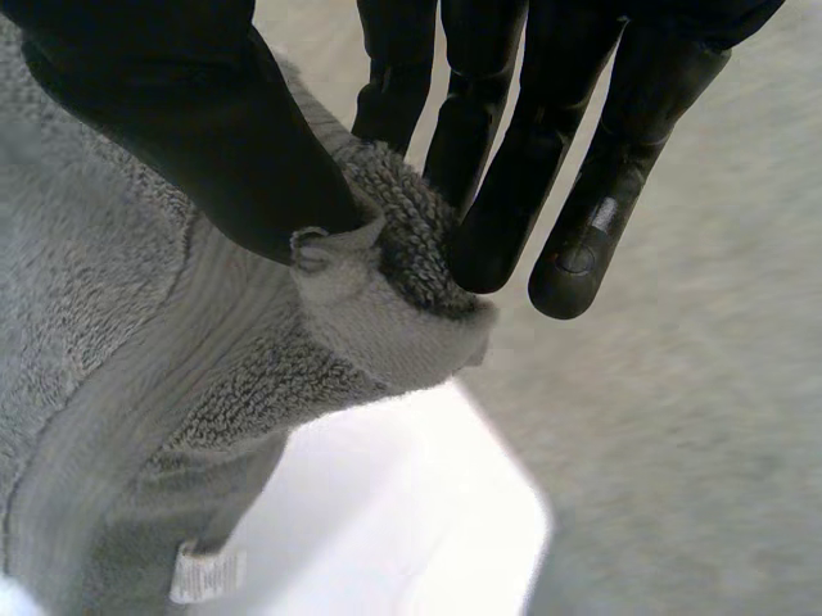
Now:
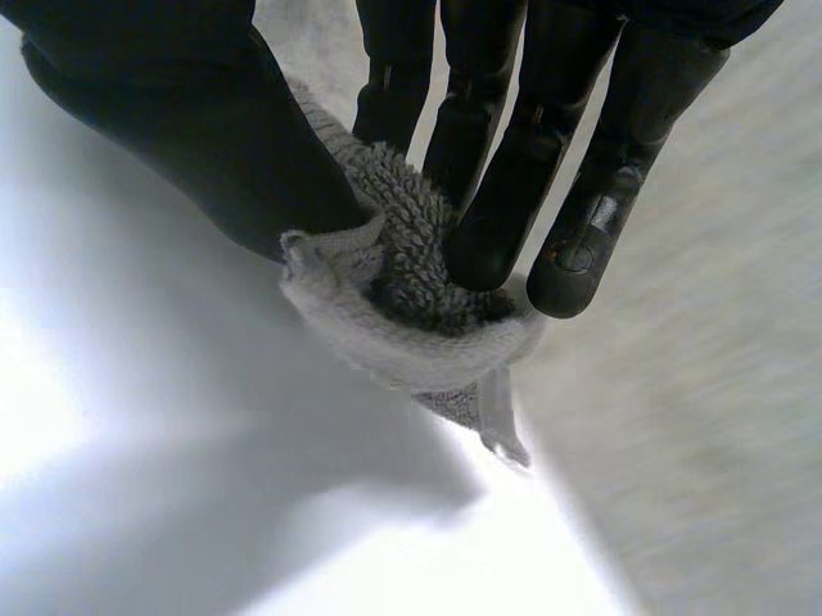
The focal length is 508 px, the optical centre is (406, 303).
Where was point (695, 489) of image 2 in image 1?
[543, 324]
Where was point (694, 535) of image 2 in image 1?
[544, 357]
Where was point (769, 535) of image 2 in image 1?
[592, 348]
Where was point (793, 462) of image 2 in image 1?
[604, 294]
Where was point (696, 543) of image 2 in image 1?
[546, 362]
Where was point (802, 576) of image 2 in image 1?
[611, 371]
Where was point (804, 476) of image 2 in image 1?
[611, 303]
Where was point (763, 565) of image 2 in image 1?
[588, 369]
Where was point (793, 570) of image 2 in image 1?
[606, 368]
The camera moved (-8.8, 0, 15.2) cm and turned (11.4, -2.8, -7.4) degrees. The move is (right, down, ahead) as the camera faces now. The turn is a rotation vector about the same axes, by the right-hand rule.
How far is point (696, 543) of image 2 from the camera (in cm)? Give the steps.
Same point in image 1: (546, 362)
Lens distortion: small
With the camera's turn undone = (546, 362) rotated by (-11.4, 2.8, 7.4) degrees = (564, 491)
Shift in x = 564 - 696 = -132 px
Pixels from centre = 564 - 406 = 158 px
Depth = (focal length * move right - pixels from centre * move ahead) / shift = (508 * (-8.8) - 158 * 15.2) / (-132) = (-4470.4 - 2401.6) / (-132) = -6872 / (-132) = 52.1 cm
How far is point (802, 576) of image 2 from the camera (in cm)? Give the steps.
Same point in image 1: (611, 371)
Lens distortion: small
With the camera's turn undone = (611, 371) rotated by (-11.4, 2.8, 7.4) degrees = (634, 511)
Shift in x = 634 - 802 = -168 px
Pixels from centre = 634 - 406 = 228 px
Depth = (focal length * move right - pixels from centre * move ahead) / shift = (508 * (-8.8) - 228 * 15.2) / (-168) = (-4470.4 - 3465.6) / (-168) = -7936 / (-168) = 47.2 cm
